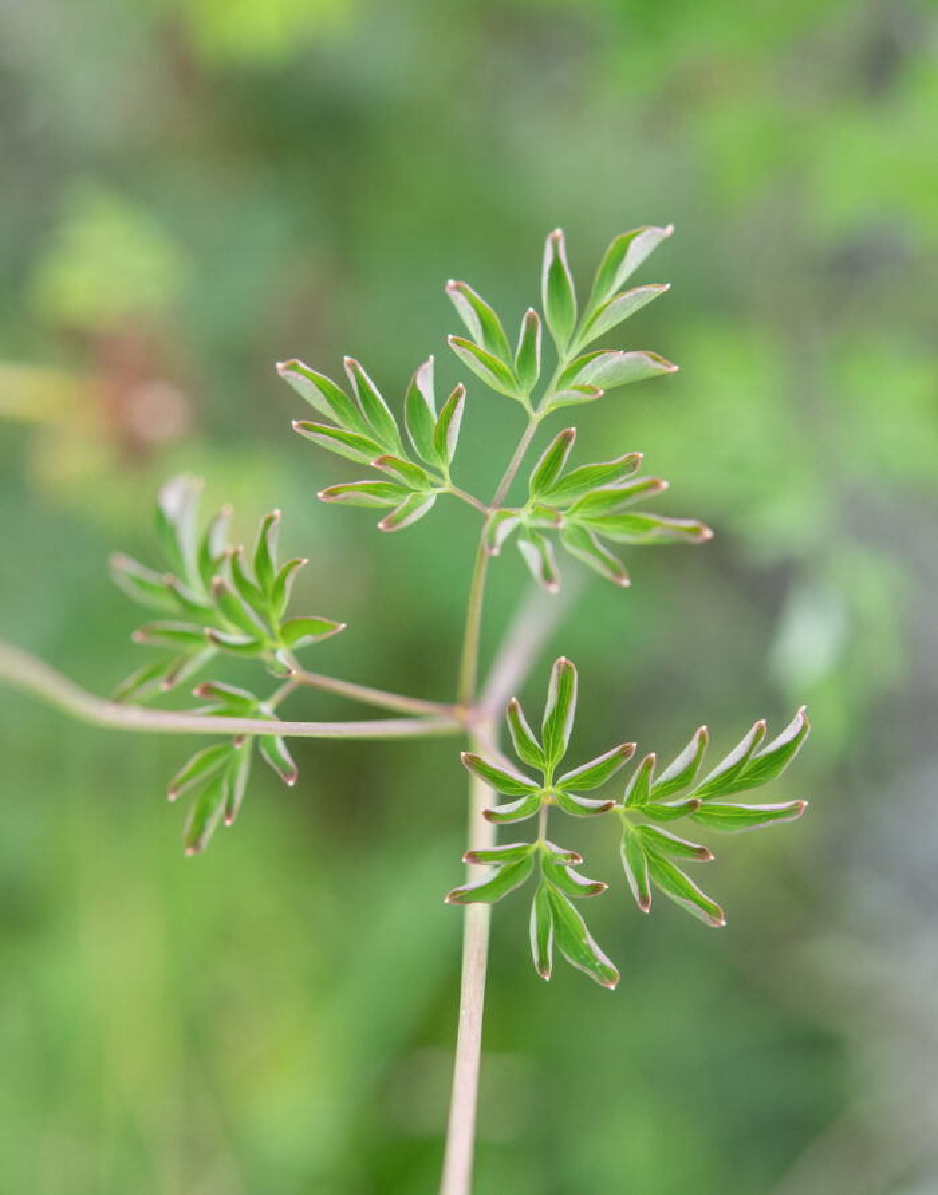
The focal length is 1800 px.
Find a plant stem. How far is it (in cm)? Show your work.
Location: (374, 695)
Edges: (294, 675), (454, 716)
Span in pixels = √((454 − 294)² + (716 − 675)²) = 165 px
Real span ≈ 1.9 cm
Distance = focal length × real span / span in pixels = 1800 × 1.9 / 165 = 20.7 cm
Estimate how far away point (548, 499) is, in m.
0.196
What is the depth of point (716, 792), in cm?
19.4
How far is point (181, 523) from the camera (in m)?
0.234
